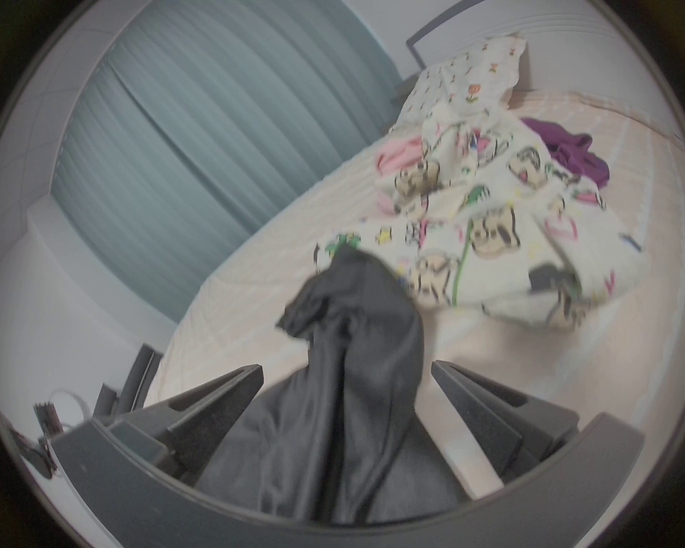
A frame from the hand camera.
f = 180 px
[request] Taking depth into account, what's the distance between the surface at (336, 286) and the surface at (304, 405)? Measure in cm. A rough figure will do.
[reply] About 12 centimetres.
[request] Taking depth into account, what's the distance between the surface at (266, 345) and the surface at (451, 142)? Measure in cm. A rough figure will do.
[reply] About 35 centimetres.
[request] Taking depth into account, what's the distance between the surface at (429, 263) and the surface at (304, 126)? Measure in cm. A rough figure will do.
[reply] About 135 centimetres.
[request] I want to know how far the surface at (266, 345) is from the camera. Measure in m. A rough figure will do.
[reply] About 0.25 metres.
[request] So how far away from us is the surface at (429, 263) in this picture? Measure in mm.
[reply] About 134 millimetres.
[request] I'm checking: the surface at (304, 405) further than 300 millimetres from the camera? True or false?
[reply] False.
